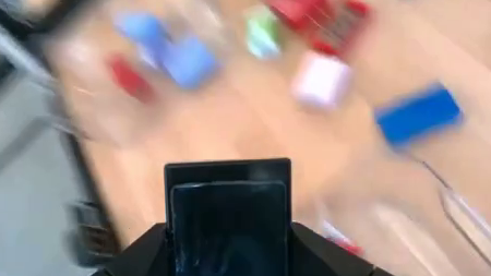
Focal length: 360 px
For the blue block near (x=429, y=111), the width is 3.8 cm.
